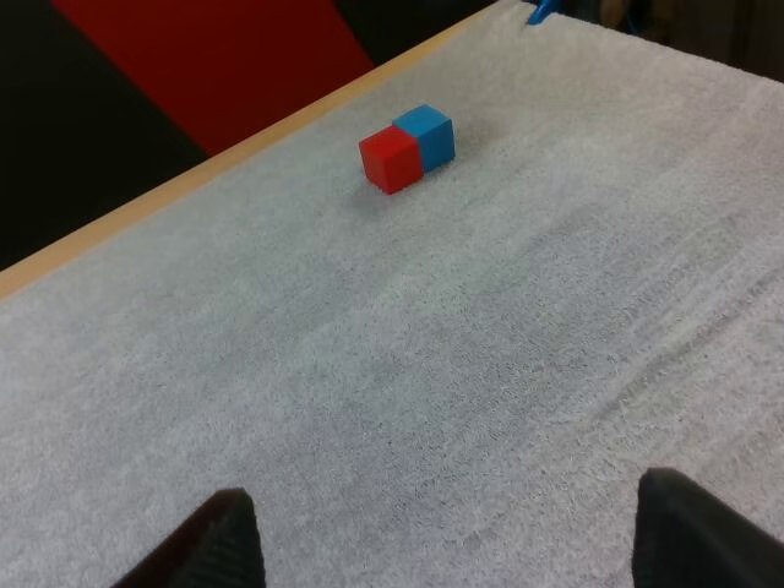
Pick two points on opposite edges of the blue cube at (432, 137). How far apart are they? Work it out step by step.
Real size ≈ 5.7 cm
Endpoints: (414, 109), (448, 161)
Size in the image = √((448 − 414)² + (161 − 109)²) = 62 px
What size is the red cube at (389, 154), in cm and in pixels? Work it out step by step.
Real size ≈ 5.4 cm
Endpoints: (378, 132), (406, 187)
Size in the image = √((406 − 378)² + (187 − 132)²) = 62 px
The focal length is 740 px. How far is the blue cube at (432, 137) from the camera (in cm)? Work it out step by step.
Depth = focal length × real size ÷ size in the image = 740 × 5.7 ÷ 62 = 68.0 cm
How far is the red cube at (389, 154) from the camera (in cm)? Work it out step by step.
Depth = focal length × real size ÷ size in the image = 740 × 5.4 ÷ 62 = 64.5 cm
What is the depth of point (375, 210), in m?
0.66
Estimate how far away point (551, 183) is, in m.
0.65
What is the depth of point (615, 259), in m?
0.57
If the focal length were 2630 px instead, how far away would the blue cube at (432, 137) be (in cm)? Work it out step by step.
Depth = focal length × real size ÷ size in the image = 2630 × 5.7 ÷ 62 = 241.8 cm
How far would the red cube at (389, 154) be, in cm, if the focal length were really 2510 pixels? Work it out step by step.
Depth = focal length × real size ÷ size in the image = 2510 × 5.4 ÷ 62 = 218.6 cm
